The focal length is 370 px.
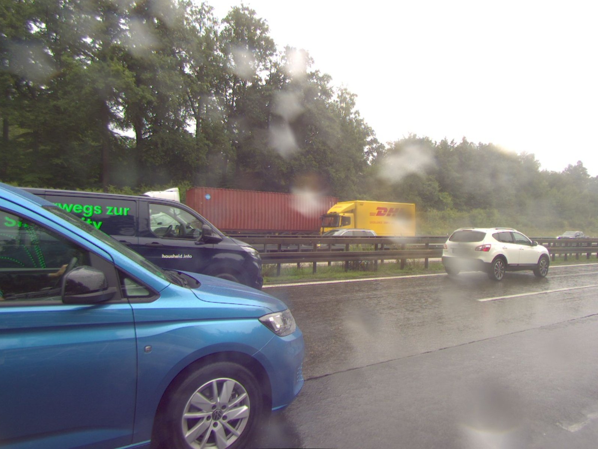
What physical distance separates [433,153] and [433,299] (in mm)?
69325

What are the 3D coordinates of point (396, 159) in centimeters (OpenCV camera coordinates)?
(1951, -1252, 7408)

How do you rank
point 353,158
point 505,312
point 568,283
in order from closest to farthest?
point 568,283, point 505,312, point 353,158

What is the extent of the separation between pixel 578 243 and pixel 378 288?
19.6 meters

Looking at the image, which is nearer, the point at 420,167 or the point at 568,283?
the point at 568,283

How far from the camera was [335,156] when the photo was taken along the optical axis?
62.1 meters

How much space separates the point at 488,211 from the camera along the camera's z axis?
229ft

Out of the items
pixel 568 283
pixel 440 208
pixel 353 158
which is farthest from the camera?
pixel 353 158

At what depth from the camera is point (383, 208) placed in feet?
93.8

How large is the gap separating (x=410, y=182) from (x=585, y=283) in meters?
58.1

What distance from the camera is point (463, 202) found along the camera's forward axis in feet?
260

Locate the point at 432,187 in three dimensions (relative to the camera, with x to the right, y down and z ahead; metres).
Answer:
(24.21, -6.47, 66.91)

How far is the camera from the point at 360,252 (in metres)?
12.7

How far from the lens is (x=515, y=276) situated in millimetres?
11629

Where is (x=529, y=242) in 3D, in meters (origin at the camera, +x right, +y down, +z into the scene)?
(7.71, 0.57, 12.38)

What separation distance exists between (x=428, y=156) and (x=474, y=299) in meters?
67.9

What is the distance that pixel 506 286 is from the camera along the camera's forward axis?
11740 millimetres

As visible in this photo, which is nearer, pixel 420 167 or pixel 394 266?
pixel 394 266

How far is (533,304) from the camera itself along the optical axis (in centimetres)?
1225

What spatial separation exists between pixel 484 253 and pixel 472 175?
74973mm

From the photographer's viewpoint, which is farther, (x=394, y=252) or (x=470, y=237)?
(x=394, y=252)

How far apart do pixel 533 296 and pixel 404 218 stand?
1767 centimetres

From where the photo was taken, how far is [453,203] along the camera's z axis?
7505 cm
